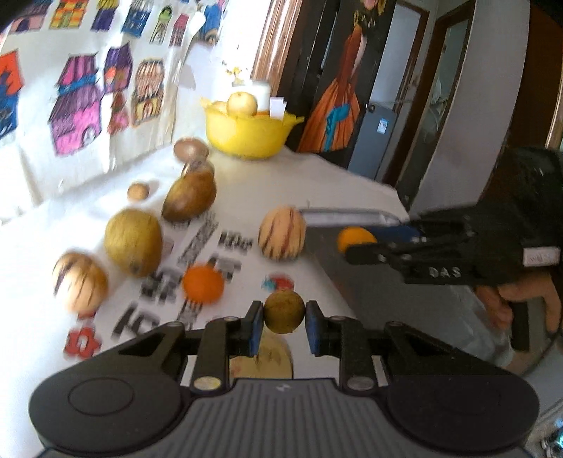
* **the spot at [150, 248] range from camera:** 0.184 meters
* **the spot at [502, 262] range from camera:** 0.115 meters
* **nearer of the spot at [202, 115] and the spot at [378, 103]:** the spot at [202, 115]
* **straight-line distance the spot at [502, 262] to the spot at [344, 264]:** 0.191 meters
